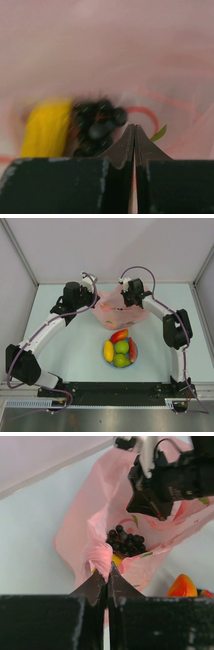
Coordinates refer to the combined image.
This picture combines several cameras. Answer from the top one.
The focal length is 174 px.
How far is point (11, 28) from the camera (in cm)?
22.5
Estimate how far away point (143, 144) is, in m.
0.10
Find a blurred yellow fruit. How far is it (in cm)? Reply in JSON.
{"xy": [46, 129], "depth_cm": 20.1}
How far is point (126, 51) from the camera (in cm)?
22.5
